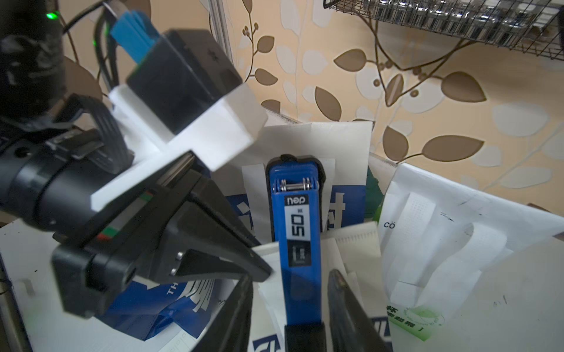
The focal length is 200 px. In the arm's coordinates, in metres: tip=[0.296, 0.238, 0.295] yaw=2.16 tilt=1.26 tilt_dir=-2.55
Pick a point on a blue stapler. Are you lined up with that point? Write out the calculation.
Blue stapler: at (300, 232)
Where the gripper would land if lowered straight down: (288, 293)
Offset right in the image ≈ 0.006 m
Offset up in the image ≈ 0.020 m
Image right, in the arm's axes = (cos(yaw), sin(yaw)) = (cos(2.16), sin(2.16)) = (-0.556, 0.831)
Image up, in the arm's axes = (-sin(yaw), cos(yaw)) = (-0.831, -0.556)
Move = offset right × image right + offset up × image up = 0.006 × (-0.556, 0.831) + 0.020 × (-0.831, -0.556) = (-0.020, -0.006) m
Goal = tip + move = (0.296, 0.238) + (-0.020, -0.006) = (0.276, 0.232) m
Distance to move = √((-0.020)² + (-0.006)²) = 0.021 m
Lined up (within 0.02 m)? 0.021 ≥ 0.02, so no
